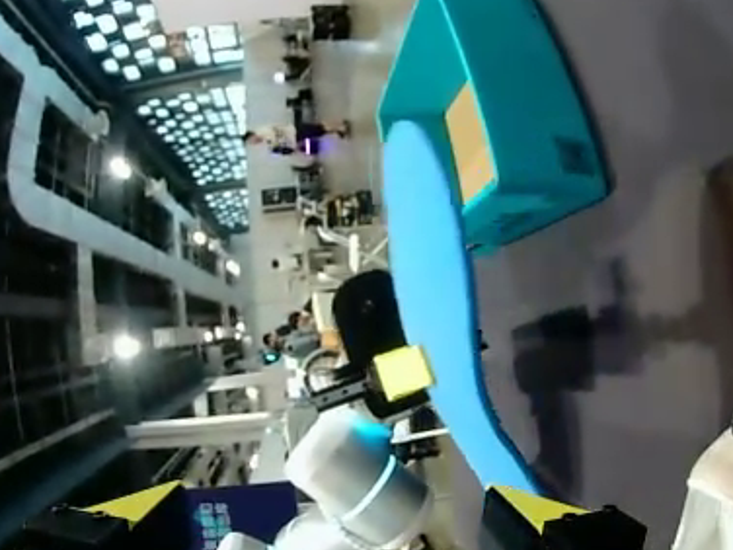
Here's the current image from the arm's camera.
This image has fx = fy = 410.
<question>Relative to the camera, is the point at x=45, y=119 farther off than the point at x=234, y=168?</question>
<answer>no</answer>
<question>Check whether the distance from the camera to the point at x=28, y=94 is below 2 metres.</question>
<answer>no</answer>
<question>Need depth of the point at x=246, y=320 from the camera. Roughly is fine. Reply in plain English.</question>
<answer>The depth is 7.5 metres.</answer>
